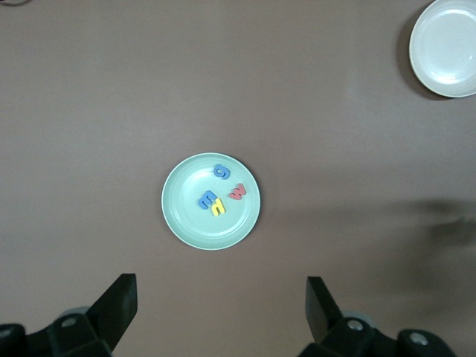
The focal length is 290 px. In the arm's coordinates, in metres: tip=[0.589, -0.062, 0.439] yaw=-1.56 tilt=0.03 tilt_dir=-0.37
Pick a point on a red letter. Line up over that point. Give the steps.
Red letter: at (238, 192)
Where the gripper would land: (233, 198)
Gap right in the image ≈ 0.010 m
Gap up in the image ≈ 0.014 m
Image right, in the arm's axes = (cos(yaw), sin(yaw)) = (cos(-1.56), sin(-1.56)) = (0.011, -1.000)
Image up, in the arm's axes = (-sin(yaw), cos(yaw)) = (1.000, 0.011)
Move = gap right × image right + gap up × image up = 0.010 × (0.011, -1.000) + 0.014 × (1.000, 0.011) = (0.014, -0.010) m
Goal = tip + move = (0.589, -0.062) + (0.014, -0.010) = (0.603, -0.072) m
Length of the move = √(0.014² + (-0.010)²) = 0.017 m
Already lined up (within 0.02 m)? 0.017 < 0.02, so yes
